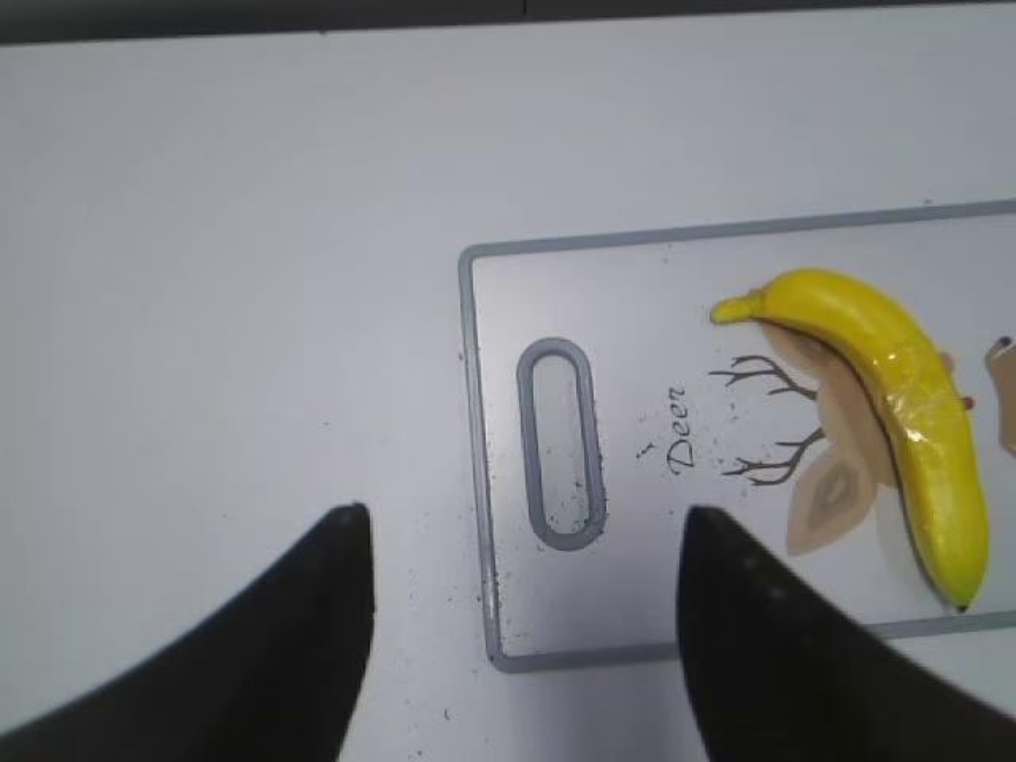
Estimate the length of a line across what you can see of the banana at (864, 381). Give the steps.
Actual size ≈ 15.2 cm
Opposite edges: (778, 278), (988, 528)
Size in the image = √((988 - 778)² + (528 - 278)²) = 326 px
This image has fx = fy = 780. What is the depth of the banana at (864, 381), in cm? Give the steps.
Distance from the camera = focal length · actual size / size in the image = 780 · 15.2 / 326 = 36.4 cm
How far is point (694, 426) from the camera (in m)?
0.409
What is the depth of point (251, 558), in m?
0.413
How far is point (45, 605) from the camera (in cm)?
41.4
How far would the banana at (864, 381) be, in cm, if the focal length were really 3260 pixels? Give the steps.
Distance from the camera = focal length · actual size / size in the image = 3260 · 15.2 / 326 = 152.0 cm
